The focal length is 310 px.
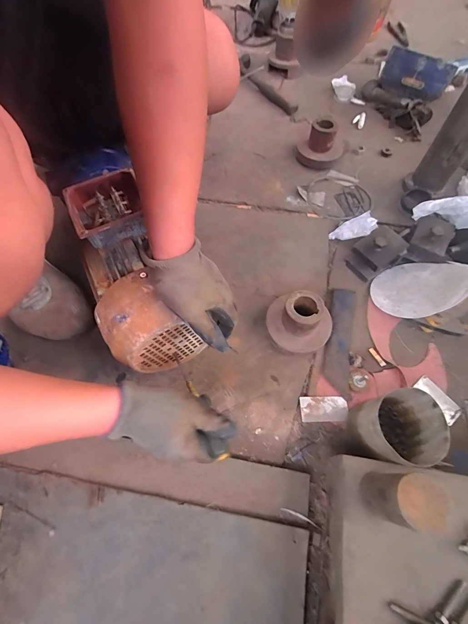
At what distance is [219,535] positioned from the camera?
1.399 ft

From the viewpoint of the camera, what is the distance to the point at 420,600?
1.110 ft

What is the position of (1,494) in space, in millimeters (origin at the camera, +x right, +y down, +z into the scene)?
(-332, 261, 441)

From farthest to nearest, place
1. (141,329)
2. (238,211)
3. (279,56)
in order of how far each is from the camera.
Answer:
1. (279,56)
2. (238,211)
3. (141,329)

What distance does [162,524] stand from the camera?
431 millimetres

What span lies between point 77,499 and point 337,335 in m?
0.487

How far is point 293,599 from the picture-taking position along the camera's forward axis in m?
0.396

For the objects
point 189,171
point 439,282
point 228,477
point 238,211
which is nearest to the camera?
point 189,171

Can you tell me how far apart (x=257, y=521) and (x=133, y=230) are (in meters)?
0.445

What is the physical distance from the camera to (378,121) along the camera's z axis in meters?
0.918

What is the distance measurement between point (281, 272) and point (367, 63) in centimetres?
100.0

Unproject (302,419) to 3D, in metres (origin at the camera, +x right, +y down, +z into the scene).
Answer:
(0.112, 0.177, 0.508)

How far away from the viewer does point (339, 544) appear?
43.1 centimetres

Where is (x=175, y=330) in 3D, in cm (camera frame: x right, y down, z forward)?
(-8.0, 2.6, 42.3)

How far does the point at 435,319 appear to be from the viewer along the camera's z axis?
548 mm

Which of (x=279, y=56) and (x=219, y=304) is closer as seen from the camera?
(x=219, y=304)

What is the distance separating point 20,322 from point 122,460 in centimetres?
29.7

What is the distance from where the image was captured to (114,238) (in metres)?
0.433

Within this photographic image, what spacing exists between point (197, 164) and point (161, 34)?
0.348 ft

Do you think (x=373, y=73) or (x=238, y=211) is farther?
(x=373, y=73)

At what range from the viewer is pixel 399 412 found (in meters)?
0.491

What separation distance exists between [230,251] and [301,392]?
32.8 cm
